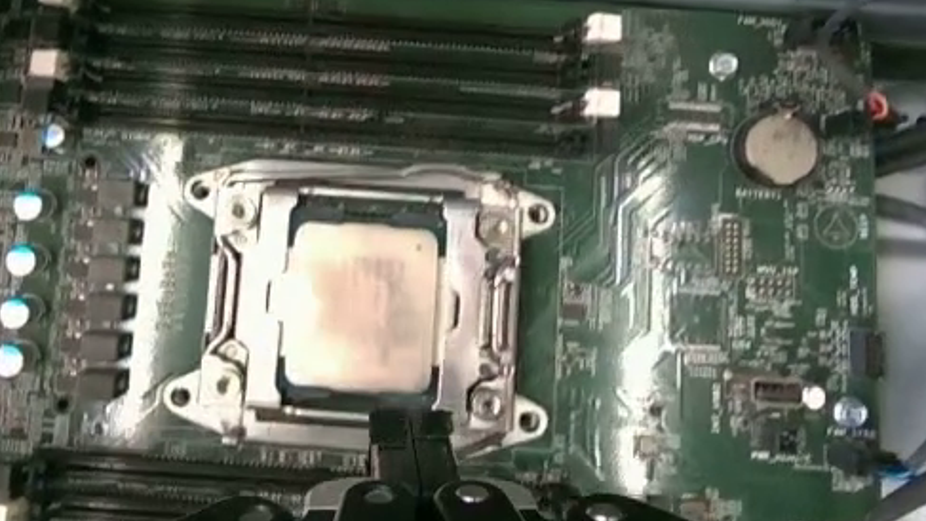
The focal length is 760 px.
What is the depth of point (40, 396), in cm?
20.2
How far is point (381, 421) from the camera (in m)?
0.15
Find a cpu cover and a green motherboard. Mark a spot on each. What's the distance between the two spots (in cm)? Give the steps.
Cpu cover: pixel (493, 307), depth ≈ 20.1 cm
Green motherboard: pixel (674, 259), depth ≈ 20.8 cm
Offset in the image plane ≈ 5.3 cm
Depth offset = 20.8 - 20.1 = 0.7 cm
Distance = √(offset in the image plane² + depth offset²) = √(5.3² + 0.7²) = 5.3 cm
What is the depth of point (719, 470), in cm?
20.1
